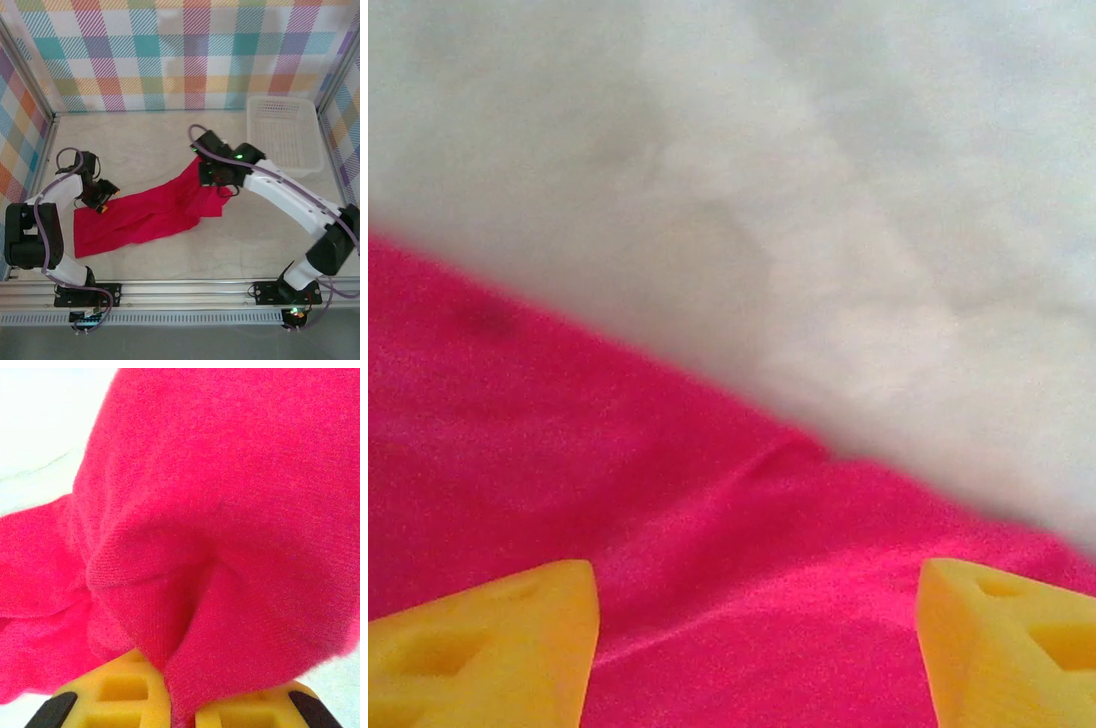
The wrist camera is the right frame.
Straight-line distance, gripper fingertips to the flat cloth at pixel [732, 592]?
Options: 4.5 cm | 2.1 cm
4.5 cm

